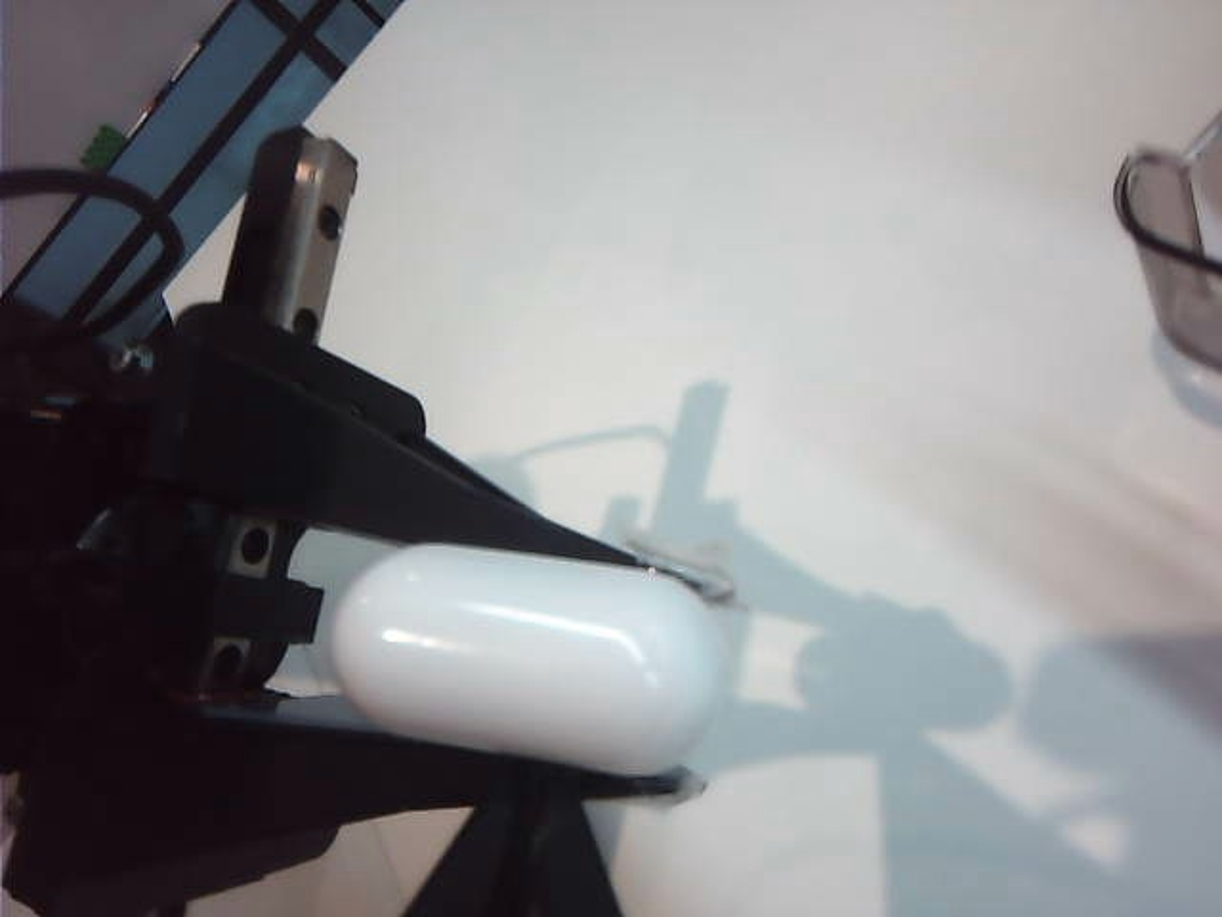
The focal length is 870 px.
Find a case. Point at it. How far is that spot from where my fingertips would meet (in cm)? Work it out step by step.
Where the fingertips would meet: pixel (540, 793), depth ≈ 9.6 cm
Case: pixel (524, 660), depth ≈ 9.1 cm
Forward = object depth - fingertip depth = 9.1 - 9.6 = -0.5 cm
Right of the fingertips ≈ -0.1 cm
Down from the fingertips ≈ -1.6 cm
Distance = sqrt(forward^2 + right^2 + down^2) = sqrt((-0.5)^2 + (-0.1)^2 + (-1.6)^2) = 1.7 cm
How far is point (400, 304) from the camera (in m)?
0.473
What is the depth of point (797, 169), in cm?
34.7
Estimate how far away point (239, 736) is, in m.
0.122
